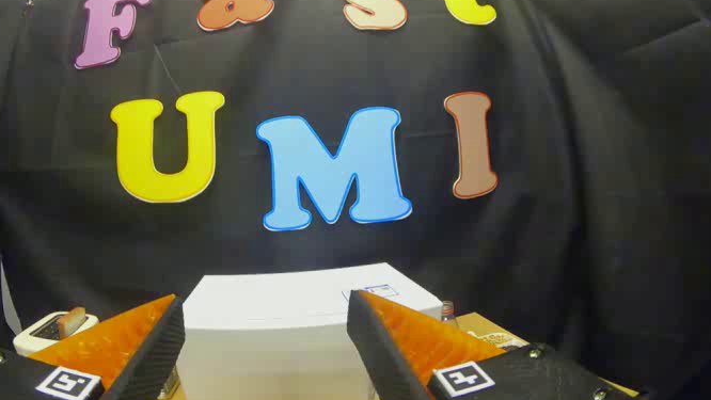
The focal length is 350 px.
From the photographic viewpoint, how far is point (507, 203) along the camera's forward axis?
891 mm

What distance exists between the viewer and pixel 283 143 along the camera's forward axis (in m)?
0.780

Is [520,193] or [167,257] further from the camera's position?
[520,193]

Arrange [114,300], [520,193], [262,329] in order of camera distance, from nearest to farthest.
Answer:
[262,329], [114,300], [520,193]

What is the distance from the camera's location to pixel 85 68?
2.286ft

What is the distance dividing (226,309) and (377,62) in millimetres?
733

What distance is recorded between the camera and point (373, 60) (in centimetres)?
83.0

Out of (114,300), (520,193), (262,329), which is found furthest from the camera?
(520,193)

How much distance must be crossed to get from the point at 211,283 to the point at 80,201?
0.457 metres

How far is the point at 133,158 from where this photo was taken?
720 mm

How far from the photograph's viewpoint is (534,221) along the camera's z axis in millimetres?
896

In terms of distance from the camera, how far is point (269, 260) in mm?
779

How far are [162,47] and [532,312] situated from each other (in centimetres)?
136.2

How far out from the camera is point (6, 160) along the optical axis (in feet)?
2.055

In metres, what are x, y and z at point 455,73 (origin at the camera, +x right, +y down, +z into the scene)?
(0.288, -0.376, 0.868)

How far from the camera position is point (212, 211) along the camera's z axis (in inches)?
29.81

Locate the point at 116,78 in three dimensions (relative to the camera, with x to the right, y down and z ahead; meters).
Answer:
(-0.623, -0.368, 0.717)

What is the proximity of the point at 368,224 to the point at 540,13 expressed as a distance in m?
0.967

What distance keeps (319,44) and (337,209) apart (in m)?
0.481

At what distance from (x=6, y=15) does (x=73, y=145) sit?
0.656 m

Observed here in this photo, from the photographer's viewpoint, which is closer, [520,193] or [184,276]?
[184,276]

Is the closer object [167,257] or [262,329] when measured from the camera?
[262,329]

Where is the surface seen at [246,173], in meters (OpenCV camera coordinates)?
(-0.248, -0.068, 0.767)
